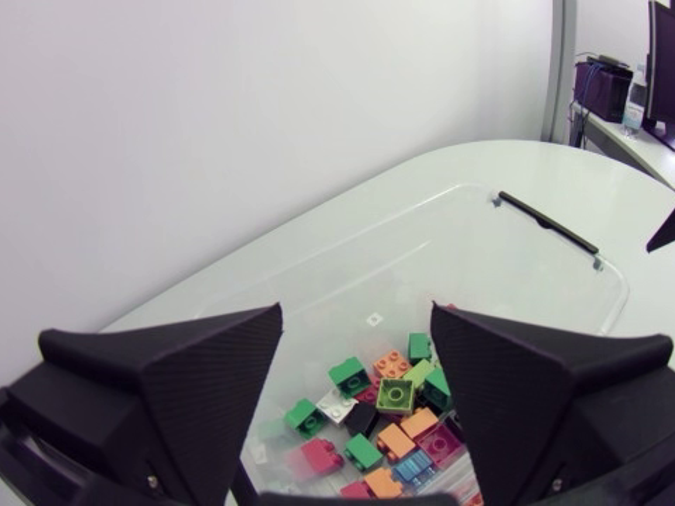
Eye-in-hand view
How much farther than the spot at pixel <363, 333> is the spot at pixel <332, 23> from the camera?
12.6 cm.
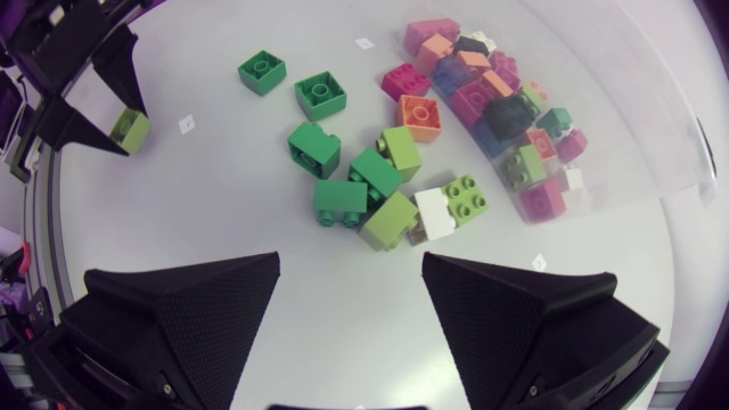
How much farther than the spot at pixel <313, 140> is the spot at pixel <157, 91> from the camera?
4.3 cm.
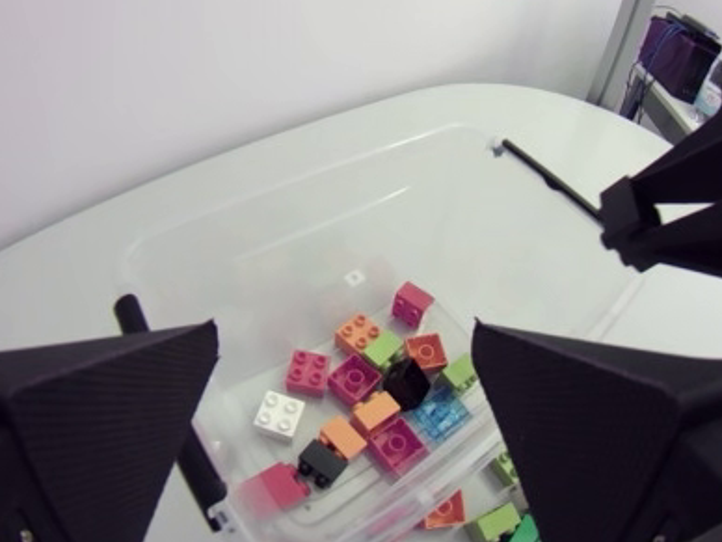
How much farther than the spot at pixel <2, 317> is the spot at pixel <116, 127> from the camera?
8.6 cm.
